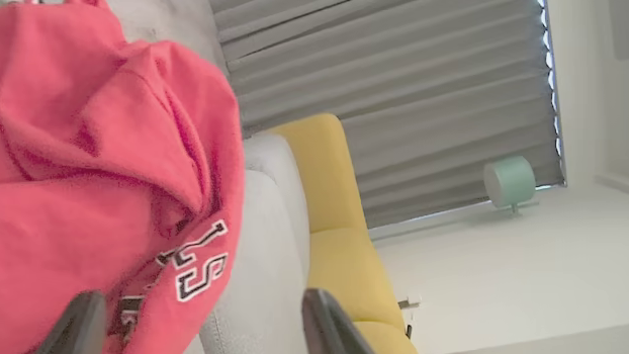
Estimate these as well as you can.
Prompt: distance camera the spot at x=473, y=88
Roughly is fine.
Response: The camera is separated from the spot at x=473, y=88 by 12 feet.

Prompt: depth from camera for the spot at x=515, y=72
Roughly is fine.
Response: The camera sees the spot at x=515, y=72 at a depth of 12 feet.

Prompt: Camera-wise, the spot at x=445, y=332 or the spot at x=492, y=189, which is closer?
Response: Measured from the camera, the closer of the spot at x=445, y=332 and the spot at x=492, y=189 is the spot at x=445, y=332.

Prompt: So how far away from us is the spot at x=278, y=285 in this picture? Roughly is fine.
Response: The spot at x=278, y=285 has a depth from the camera of 4 feet.

Prompt: need distance the spot at x=379, y=289 to the spot at x=515, y=72
Roughly is fine.
Response: Taking depth into account, the spot at x=379, y=289 and the spot at x=515, y=72 are 7 feet apart.

Prompt: What's the z-distance of the spot at x=379, y=289 from the camera? Roughly is fine.
Response: Judging by eye, the spot at x=379, y=289 is 7 feet from the camera.

Prompt: what's the real distance the spot at x=473, y=88 to the spot at x=346, y=155
Roughly is fine.
Response: The real-world distance between the spot at x=473, y=88 and the spot at x=346, y=155 is approximately 4 feet.

Prompt: The spot at x=346, y=155 is how far from the camera? Roughly is fine.
Response: In this image, the depth of the spot at x=346, y=155 is roughly 10 feet.

